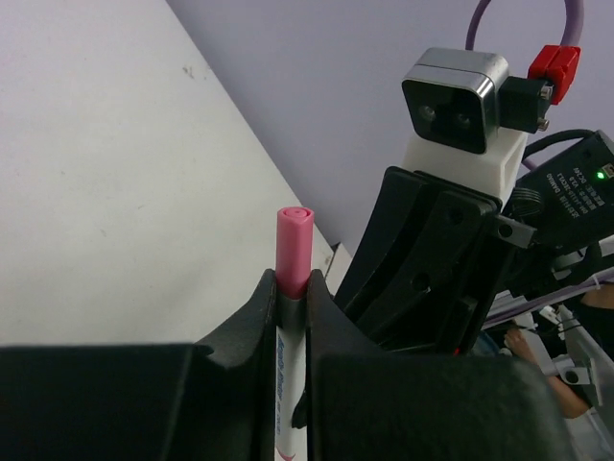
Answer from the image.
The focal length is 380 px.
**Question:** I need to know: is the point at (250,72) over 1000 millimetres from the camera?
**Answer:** no

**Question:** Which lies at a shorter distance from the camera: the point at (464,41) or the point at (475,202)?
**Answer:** the point at (475,202)

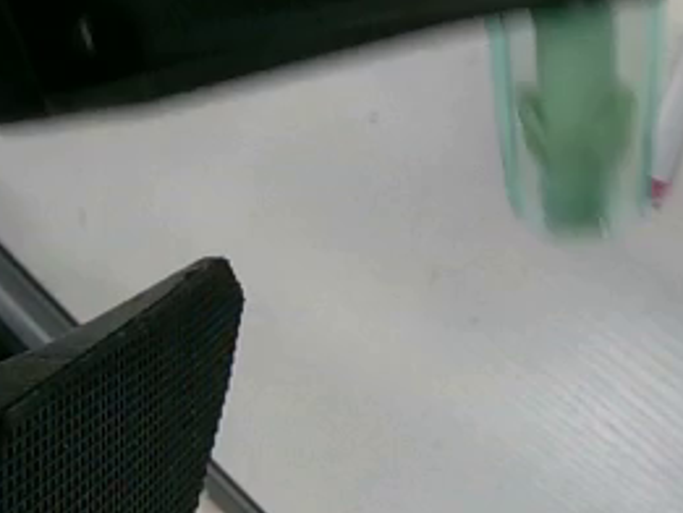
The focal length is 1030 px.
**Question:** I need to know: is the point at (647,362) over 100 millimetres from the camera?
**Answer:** yes

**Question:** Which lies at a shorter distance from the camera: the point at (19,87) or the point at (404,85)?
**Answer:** the point at (19,87)

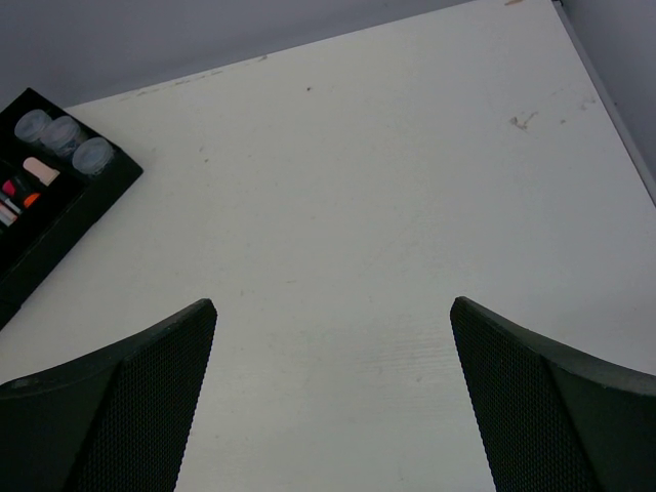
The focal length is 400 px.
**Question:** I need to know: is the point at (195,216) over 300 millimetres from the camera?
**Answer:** yes

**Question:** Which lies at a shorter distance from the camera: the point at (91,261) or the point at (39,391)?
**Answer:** the point at (39,391)

